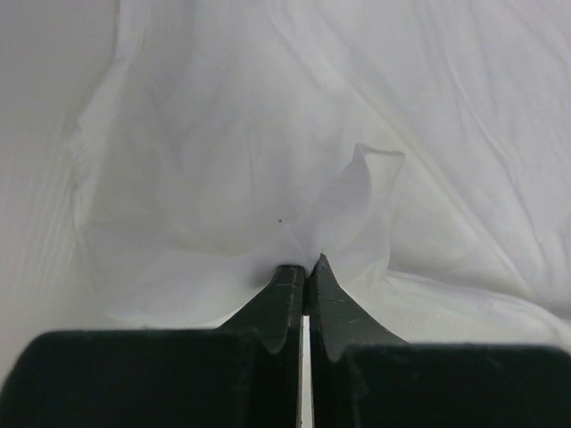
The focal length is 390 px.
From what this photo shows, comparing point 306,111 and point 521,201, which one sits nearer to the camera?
point 306,111

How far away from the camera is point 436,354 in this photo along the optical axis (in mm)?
31

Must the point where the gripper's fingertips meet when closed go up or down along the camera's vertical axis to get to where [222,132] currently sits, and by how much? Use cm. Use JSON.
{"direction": "up", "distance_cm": 8.2}

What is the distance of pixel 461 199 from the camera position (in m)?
0.361

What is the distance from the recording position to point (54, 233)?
28.5 centimetres

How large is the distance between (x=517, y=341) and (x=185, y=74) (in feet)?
0.970

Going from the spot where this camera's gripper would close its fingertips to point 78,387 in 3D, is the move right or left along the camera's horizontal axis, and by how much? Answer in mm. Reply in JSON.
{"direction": "left", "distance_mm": 24}

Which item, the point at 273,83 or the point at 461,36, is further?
the point at 461,36

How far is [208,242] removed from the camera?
311 mm

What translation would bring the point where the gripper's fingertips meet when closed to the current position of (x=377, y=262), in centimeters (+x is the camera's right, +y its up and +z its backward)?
(7.6, -2.5, -19.7)

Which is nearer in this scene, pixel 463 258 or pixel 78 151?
pixel 78 151

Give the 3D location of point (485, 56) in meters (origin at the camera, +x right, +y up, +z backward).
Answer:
(0.185, 0.146, -0.344)

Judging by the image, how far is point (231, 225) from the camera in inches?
12.30

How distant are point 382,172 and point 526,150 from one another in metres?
0.163

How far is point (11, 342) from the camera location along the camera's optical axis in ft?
0.951

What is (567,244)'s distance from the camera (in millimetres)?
404

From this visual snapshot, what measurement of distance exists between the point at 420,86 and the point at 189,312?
0.274 meters

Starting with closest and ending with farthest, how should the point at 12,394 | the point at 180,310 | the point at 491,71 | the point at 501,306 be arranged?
the point at 12,394, the point at 180,310, the point at 491,71, the point at 501,306

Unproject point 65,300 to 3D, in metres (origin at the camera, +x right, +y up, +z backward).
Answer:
(-0.163, -0.065, -0.293)

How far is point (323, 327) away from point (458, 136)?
12.83 inches

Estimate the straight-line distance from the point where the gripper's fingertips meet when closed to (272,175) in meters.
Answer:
0.174

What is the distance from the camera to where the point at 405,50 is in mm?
325

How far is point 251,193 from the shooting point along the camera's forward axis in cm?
31.2

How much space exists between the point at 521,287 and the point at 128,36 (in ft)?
1.420

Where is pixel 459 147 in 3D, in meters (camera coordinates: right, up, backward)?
(0.163, 0.062, -0.352)

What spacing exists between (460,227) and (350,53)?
194 mm

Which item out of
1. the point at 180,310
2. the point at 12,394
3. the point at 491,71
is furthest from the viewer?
the point at 491,71
